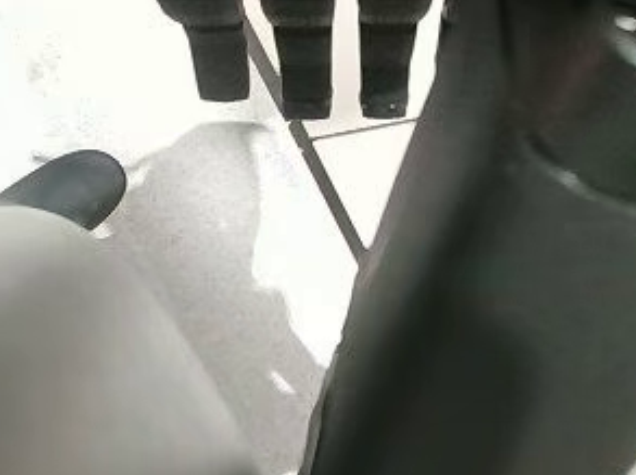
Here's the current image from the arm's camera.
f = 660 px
### I need the actual distance from the spot at (150, 456) to the spot at (194, 291), not the on-screen one. Measure in centimeters. Tell me briefly.
Somewhere around 59.0 cm.

### So how far away from us is the spot at (576, 287) in this picture? Measure in centimeters. Answer in a sentence.
It's about 6.1 cm away.

### Camera distance of the spot at (387, 230)? Measure in centimeters. Tell me briefly.
Close to 7.6 cm.

### Can you tell if the spot at (322, 317) is more than 50 cm away from the camera? Yes or no?
yes

### How much distance separates the camera from the spot at (391, 434)? Measure in centimeters. Tell me briefly.
Maybe 8.4 cm.

### Which one is more in the foreground, the spot at (150, 456) or the spot at (522, 339)? Answer in a sentence.
The spot at (522, 339) is closer to the camera.

### how far away is the spot at (194, 291) from the camera in this shot
Measure in centimeters. Tell me briefly.
Close to 70.6 cm.

### Checking: how far is the spot at (322, 317) from the spot at (387, 230)? Measure in centimeters. Answer in a sentence.
I'd say 68.6 cm.

